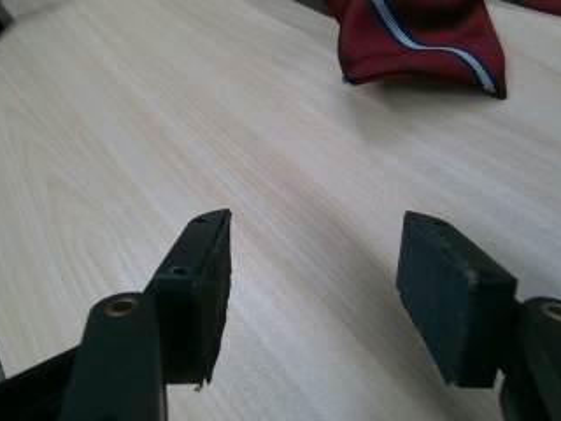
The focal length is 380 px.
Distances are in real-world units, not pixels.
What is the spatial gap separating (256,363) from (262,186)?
0.233 ft

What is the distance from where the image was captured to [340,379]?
0.422 ft

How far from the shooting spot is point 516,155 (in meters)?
0.133

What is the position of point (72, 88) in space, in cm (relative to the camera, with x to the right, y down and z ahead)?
(-12.9, -7.6, 23.5)

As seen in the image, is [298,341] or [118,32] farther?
[118,32]

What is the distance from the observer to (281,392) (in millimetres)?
134

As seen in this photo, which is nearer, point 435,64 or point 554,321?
point 554,321

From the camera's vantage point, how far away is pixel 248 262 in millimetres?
155

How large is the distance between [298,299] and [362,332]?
26 mm

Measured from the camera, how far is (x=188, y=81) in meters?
0.201

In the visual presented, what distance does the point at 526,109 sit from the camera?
13.6cm

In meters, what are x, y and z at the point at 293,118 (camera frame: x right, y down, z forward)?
(0.006, -0.041, 0.170)

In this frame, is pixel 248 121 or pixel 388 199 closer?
pixel 388 199

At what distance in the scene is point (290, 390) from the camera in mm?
133

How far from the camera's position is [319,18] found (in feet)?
0.604

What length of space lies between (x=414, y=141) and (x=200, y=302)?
0.111 metres
